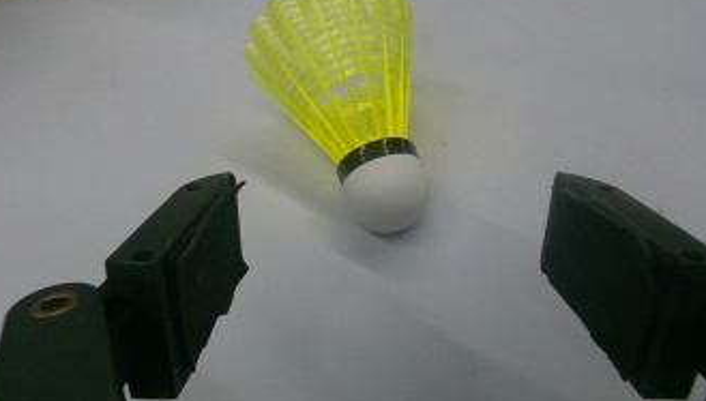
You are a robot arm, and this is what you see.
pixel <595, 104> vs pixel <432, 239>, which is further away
Pixel <595, 104>

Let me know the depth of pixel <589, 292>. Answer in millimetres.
Roughly 87mm

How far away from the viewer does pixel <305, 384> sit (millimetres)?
Roughly 124mm

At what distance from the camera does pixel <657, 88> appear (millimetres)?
Roughly 179mm

